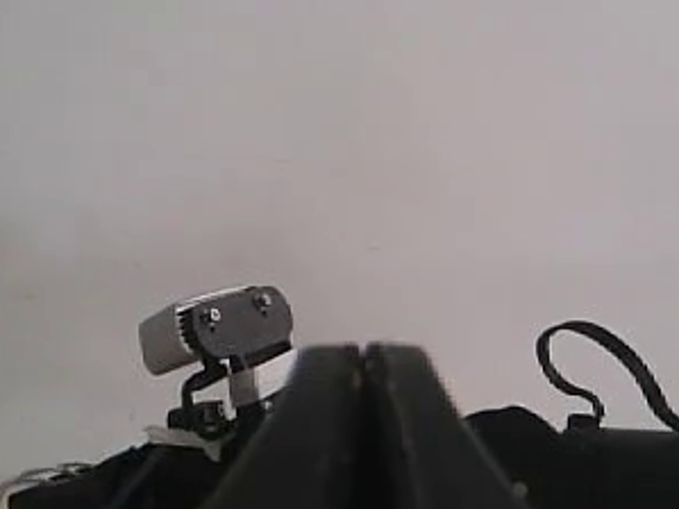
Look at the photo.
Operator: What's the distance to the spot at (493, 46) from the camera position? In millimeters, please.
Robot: 769 mm
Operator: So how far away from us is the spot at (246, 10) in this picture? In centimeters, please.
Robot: 70.2 cm
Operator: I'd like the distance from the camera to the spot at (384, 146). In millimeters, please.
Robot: 766 mm
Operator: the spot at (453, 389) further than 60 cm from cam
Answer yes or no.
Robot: yes
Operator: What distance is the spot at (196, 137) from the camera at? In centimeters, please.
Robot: 71.8 cm
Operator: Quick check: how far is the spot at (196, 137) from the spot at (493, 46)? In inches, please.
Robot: 8.6 in
